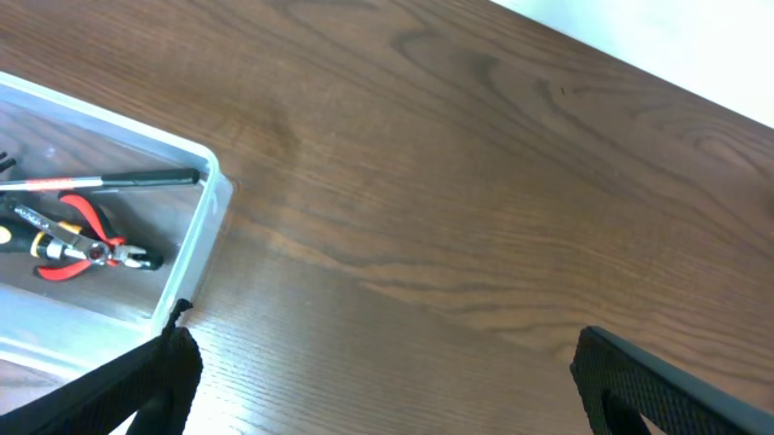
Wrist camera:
<question>Tell me the gap between the fingertips and the pliers. (Unit: m) Just the number.</question>
<answer>0.375</answer>
<question>Sideways, where's the container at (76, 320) compared to the fingertips? (Unit: m)</question>
<answer>left 0.289</answer>
